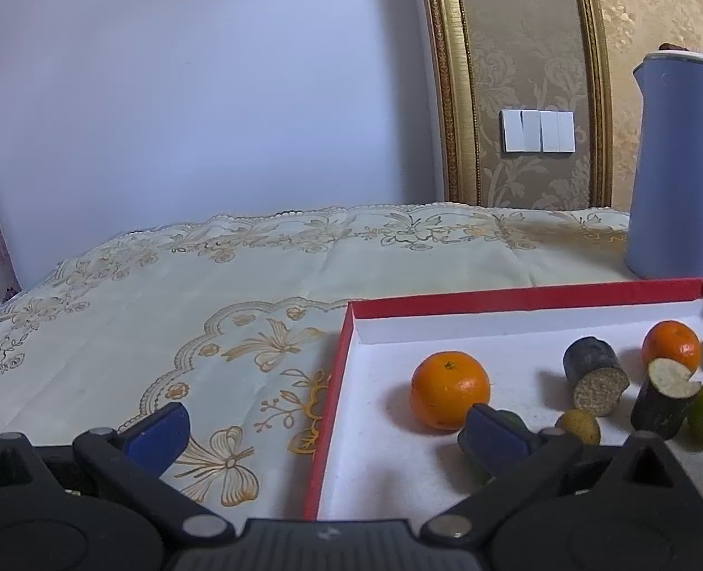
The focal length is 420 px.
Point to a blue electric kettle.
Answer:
(688, 167)

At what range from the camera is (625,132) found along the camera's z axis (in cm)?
80.6

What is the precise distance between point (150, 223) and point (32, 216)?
1.311 feet

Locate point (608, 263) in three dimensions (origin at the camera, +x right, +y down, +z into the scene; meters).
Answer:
(0.278, -0.026, 0.391)

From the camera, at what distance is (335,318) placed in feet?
1.122

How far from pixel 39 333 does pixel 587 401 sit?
51.6cm

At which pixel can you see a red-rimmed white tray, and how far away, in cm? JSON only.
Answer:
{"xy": [526, 293], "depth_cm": 28.1}

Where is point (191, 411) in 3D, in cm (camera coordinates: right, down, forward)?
(-10.4, 8.2, 24.8)

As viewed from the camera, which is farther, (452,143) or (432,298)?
(452,143)

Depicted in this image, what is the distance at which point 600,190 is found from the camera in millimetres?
828

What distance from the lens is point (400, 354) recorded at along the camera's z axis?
286mm

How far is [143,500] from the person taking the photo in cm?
6.2

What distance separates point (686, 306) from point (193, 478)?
0.383 meters

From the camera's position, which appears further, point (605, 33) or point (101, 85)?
point (101, 85)

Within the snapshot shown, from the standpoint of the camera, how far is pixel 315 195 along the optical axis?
36.55 inches

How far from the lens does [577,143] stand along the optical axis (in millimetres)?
794

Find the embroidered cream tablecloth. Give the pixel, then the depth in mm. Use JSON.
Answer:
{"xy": [172, 314], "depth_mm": 383}

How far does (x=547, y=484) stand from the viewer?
2.81 inches

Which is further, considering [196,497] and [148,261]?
[148,261]

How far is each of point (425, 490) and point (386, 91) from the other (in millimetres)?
841
